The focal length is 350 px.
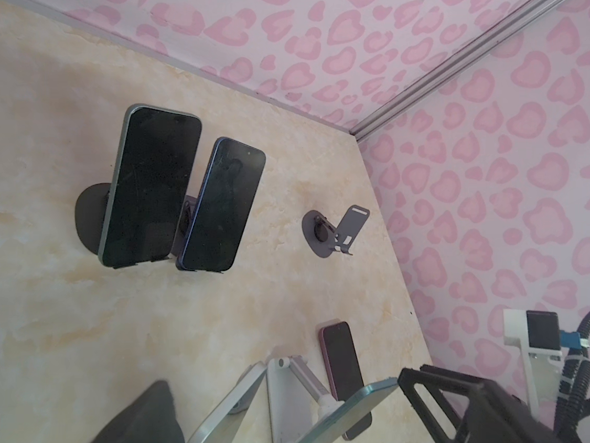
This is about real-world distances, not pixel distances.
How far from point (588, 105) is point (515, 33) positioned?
0.21 meters

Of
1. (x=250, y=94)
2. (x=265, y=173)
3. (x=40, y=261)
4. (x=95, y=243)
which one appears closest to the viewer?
(x=40, y=261)

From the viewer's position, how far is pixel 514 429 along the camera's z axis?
74 millimetres

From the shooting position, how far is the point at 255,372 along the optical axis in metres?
0.25

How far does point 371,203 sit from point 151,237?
56.9cm

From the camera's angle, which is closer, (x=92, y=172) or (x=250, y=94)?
(x=92, y=172)

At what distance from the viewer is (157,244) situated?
372mm

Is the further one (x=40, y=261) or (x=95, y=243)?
(x=95, y=243)

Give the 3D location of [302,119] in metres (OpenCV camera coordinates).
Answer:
(0.019, -0.207, 0.751)

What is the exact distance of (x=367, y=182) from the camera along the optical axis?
86.0 cm

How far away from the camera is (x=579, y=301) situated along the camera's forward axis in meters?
0.64

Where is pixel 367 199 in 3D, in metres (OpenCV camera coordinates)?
(0.176, -0.050, 0.827)

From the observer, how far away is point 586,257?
24.79 inches

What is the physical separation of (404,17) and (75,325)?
0.66 metres

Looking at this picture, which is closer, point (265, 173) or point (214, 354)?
point (214, 354)

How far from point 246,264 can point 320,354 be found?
0.17m

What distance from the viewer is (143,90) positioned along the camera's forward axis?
486 millimetres

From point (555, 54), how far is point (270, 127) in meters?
0.59

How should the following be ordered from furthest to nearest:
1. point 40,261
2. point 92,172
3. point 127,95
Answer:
point 127,95
point 92,172
point 40,261

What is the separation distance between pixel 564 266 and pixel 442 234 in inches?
9.55

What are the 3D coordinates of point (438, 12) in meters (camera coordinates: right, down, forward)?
(0.275, -0.374, 0.632)

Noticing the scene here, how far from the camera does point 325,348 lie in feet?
1.75

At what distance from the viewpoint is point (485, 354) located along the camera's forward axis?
2.461 feet
